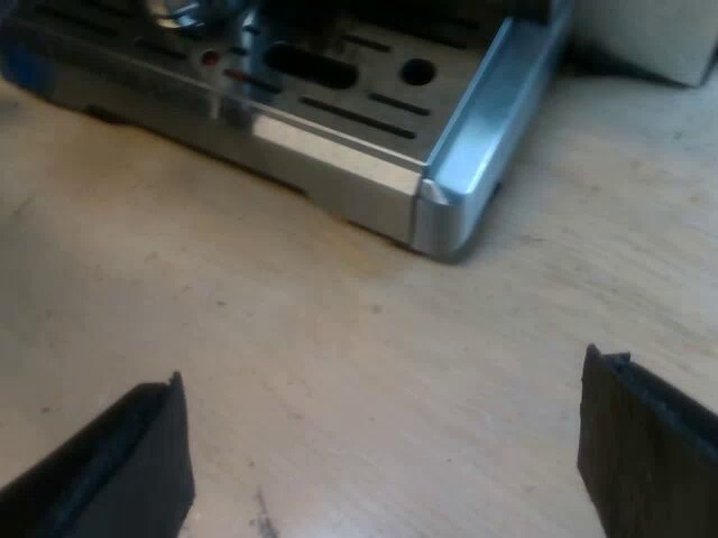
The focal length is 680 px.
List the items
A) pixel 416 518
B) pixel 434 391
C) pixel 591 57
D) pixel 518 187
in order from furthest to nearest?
pixel 591 57, pixel 518 187, pixel 434 391, pixel 416 518

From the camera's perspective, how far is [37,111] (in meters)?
0.457

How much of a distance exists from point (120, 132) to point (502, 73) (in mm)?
243

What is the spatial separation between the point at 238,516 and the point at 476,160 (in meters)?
0.205

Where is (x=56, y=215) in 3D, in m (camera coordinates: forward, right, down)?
(0.415, -0.188, -0.039)

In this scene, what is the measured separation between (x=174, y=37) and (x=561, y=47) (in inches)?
8.68

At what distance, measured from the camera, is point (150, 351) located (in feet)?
1.206

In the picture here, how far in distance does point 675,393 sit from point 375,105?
284mm

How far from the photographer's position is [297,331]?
363mm

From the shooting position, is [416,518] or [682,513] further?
[416,518]

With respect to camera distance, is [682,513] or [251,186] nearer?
[682,513]

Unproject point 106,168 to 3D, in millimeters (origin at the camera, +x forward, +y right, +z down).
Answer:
(428, -163, -70)

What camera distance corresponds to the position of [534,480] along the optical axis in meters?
0.316

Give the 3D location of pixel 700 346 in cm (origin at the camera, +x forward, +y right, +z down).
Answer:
(33.5, 16.1, 3.2)

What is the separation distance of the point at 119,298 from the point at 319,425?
0.138 metres

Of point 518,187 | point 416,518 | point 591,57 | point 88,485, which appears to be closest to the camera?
point 88,485

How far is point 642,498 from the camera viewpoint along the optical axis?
0.091 meters

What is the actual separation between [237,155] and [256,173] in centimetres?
3.0

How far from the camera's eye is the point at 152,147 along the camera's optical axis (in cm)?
43.2

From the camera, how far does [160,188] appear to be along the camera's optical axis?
0.416 m

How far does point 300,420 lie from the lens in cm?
34.1

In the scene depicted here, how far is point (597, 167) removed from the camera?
38.9cm

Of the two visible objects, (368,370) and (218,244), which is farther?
(218,244)
